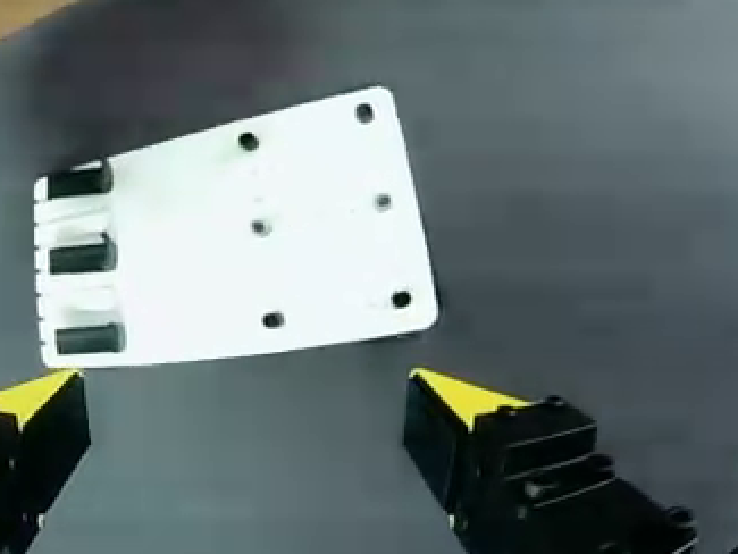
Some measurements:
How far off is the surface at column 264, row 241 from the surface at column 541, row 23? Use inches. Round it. 10
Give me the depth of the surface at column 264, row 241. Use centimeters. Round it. 31
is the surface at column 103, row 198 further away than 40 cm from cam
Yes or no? No
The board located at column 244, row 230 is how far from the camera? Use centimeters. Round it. 31
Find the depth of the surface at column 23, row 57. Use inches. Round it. 14
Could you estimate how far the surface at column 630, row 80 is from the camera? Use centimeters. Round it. 30
